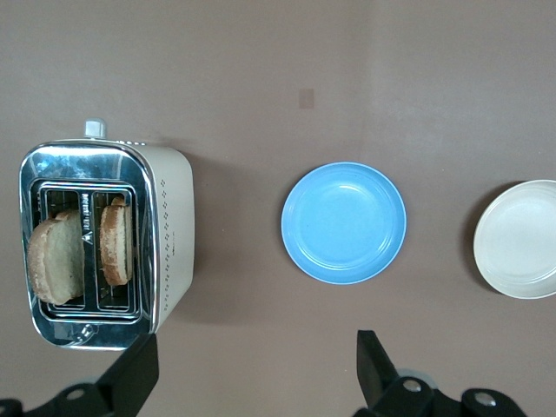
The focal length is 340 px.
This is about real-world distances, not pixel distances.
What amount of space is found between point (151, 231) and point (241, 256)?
8.25 inches

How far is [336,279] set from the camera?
55.3 cm

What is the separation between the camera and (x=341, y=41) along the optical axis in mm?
511

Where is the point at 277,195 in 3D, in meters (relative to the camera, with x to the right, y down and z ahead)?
(-0.005, -0.028, 0.548)

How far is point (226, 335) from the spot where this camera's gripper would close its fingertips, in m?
0.459

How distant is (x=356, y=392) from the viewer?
60.5cm

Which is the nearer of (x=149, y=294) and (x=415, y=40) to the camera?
(x=149, y=294)

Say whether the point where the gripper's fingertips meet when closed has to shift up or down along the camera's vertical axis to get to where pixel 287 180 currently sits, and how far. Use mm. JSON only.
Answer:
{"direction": "up", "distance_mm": 114}

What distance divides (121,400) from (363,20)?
1.833 ft

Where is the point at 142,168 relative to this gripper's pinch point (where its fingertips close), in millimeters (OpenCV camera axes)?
(-140, -109, 199)

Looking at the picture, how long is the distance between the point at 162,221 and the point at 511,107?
54.8 centimetres

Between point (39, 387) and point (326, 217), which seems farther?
point (39, 387)

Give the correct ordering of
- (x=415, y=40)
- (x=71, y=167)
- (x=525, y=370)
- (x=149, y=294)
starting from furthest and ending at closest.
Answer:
(x=525, y=370), (x=415, y=40), (x=149, y=294), (x=71, y=167)

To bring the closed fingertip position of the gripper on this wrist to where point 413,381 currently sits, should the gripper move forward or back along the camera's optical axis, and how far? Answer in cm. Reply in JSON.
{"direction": "back", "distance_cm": 5.9}

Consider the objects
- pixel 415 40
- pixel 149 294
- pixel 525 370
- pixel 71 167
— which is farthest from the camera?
pixel 525 370

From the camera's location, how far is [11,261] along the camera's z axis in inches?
22.31

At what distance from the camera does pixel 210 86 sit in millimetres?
522

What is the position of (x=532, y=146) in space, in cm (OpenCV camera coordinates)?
(40.4, -10.6, 53.5)

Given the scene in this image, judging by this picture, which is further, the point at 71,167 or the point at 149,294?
the point at 149,294

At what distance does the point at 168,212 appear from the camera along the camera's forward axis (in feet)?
1.360

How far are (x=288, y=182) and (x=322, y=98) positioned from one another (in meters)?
0.142

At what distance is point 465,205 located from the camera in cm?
55.0

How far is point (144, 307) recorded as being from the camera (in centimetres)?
39.2

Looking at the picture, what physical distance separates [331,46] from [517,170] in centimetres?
36.0

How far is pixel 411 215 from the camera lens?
553mm

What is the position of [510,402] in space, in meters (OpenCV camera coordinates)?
(0.065, 0.054, 0.095)

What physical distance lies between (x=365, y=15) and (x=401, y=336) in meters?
0.529
